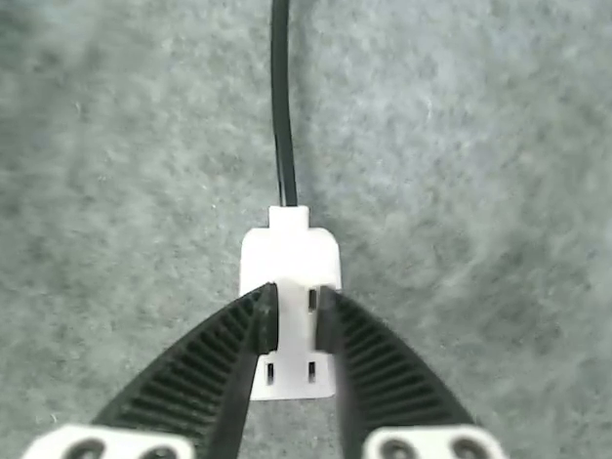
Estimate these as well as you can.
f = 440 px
Estimate, in the real 3D scene, the distance from pixel x=423, y=174 to pixel x=589, y=152. Give it in cm. Answer: 5.9
What is the distance between the camera and pixel x=371, y=340? Give it in cm. Answer: 10.4
between pixel x=351, y=265 and pixel x=140, y=444 which is further from camera Answer: pixel x=351, y=265
